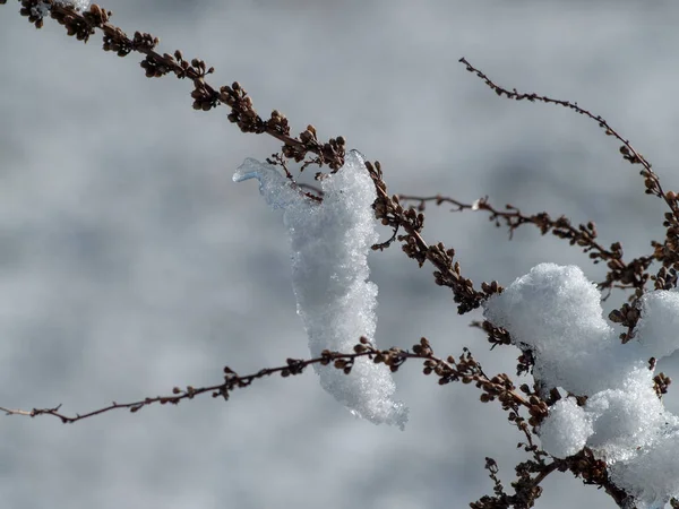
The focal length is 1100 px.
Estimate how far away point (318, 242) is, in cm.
23.3
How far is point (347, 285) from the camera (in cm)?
23.3
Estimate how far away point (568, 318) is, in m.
0.246
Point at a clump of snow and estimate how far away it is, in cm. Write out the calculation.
Pixel: (335, 277)
Edges: (274, 166), (374, 422)
Apparent size = √((374 − 274)² + (422 − 166)²) = 275 px
Actual size ≈ 5.8 cm
Depth = focal length × actual size ÷ apparent size = 1100 × 5.8 ÷ 275 = 23.2 cm
